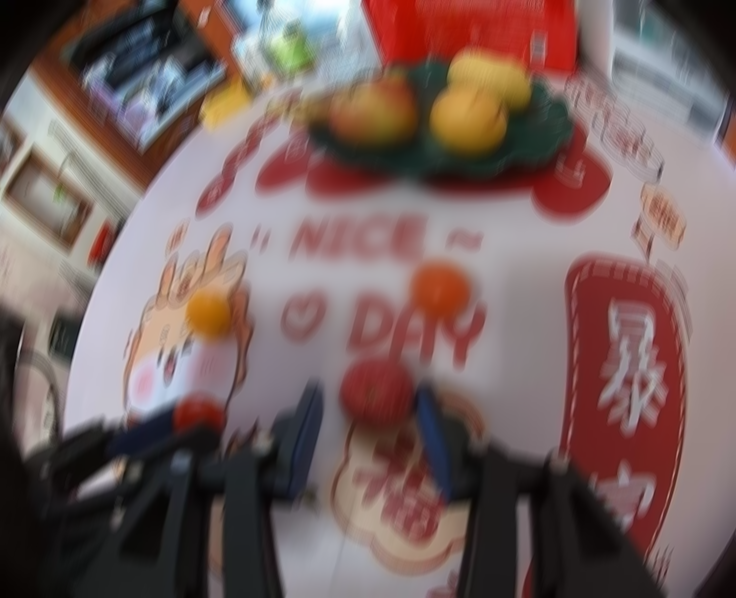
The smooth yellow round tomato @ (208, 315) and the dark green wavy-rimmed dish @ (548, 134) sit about 273 millimetres from each other.
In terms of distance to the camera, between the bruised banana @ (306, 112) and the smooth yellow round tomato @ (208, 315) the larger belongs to the bruised banana.
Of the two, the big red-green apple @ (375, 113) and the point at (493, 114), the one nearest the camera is the point at (493, 114).
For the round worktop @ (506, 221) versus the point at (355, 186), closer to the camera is the round worktop @ (506, 221).
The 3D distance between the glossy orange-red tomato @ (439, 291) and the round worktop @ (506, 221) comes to 75 millimetres.
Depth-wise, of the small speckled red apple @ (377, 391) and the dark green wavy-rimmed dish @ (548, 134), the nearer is the small speckled red apple.
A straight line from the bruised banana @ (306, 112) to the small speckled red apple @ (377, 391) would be 226 millimetres long.
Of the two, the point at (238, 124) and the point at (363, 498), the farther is the point at (238, 124).
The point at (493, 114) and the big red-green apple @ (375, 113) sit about 77 millimetres from each other.
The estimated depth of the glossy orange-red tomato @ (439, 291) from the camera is 122 millimetres.
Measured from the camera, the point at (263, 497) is 59 millimetres away.
